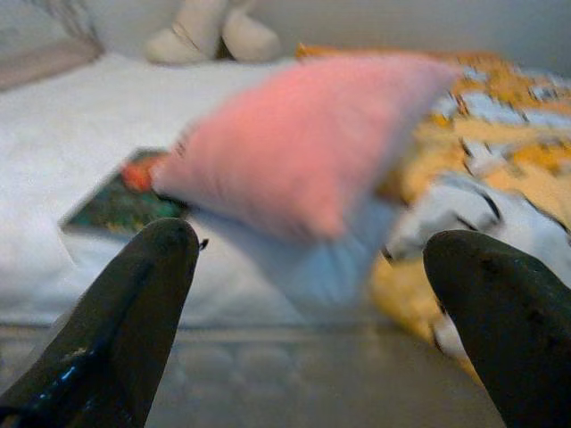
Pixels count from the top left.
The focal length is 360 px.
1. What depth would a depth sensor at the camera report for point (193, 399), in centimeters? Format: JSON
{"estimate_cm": 45.4}
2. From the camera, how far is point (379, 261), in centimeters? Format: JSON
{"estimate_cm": 37.8}
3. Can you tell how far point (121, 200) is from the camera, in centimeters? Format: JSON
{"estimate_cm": 46.2}
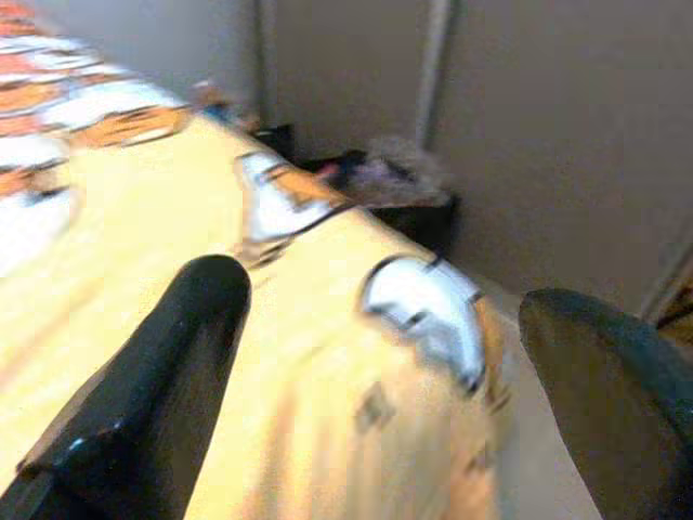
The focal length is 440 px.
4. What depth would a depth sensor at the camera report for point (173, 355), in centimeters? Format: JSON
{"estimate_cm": 6.6}
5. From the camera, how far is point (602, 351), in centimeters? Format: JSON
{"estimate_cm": 7.4}
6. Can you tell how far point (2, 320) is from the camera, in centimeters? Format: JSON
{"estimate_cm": 25.8}
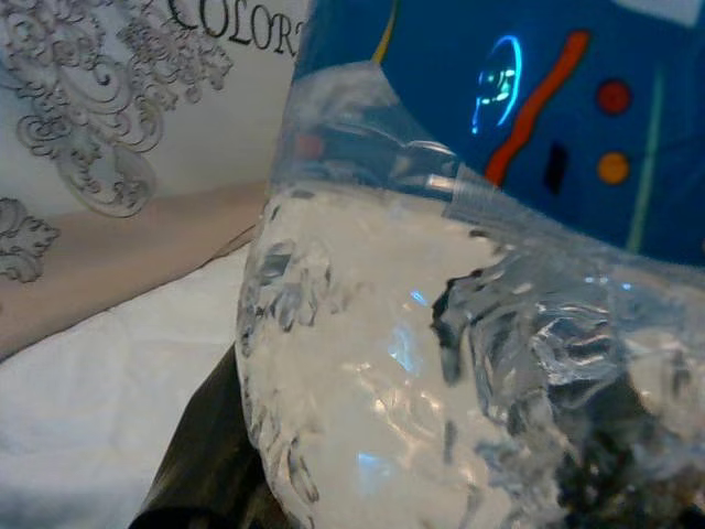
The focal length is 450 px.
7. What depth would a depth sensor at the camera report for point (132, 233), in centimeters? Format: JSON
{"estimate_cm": 45.5}
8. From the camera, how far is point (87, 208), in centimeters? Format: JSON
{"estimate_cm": 41.2}
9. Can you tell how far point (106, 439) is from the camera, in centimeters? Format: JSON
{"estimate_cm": 30.0}
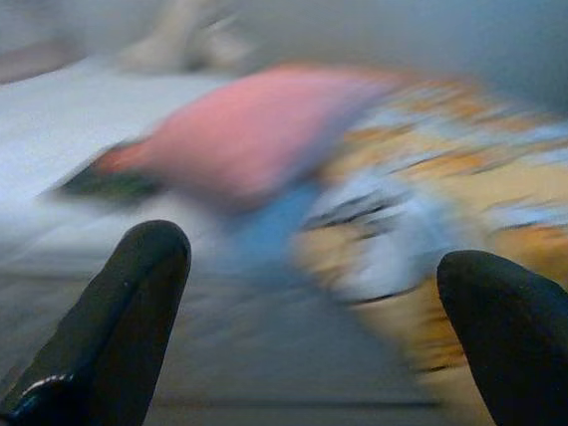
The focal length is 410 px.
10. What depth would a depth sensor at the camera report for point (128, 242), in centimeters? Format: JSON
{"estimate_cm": 8.9}
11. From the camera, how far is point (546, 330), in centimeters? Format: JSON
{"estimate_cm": 6.6}
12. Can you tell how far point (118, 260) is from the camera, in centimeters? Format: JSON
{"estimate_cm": 8.0}
